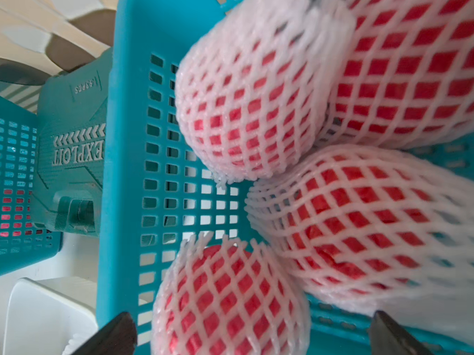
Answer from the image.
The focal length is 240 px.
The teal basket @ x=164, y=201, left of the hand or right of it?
Left
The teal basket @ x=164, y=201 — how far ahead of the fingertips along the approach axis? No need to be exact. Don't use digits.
Seven centimetres
